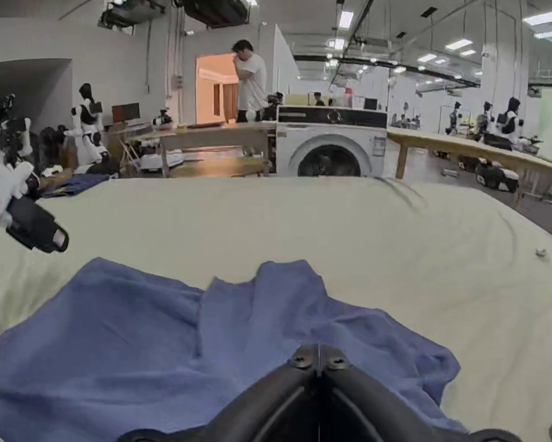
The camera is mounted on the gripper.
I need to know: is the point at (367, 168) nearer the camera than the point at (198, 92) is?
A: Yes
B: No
A
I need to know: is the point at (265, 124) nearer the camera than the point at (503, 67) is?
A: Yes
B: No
A
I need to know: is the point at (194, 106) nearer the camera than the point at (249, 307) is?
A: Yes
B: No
B
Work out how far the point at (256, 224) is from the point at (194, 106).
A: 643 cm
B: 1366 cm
A
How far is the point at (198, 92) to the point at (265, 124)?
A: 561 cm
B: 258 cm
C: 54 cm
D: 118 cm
A
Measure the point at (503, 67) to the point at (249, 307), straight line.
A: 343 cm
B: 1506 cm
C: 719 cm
C
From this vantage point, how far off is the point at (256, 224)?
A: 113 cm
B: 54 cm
B
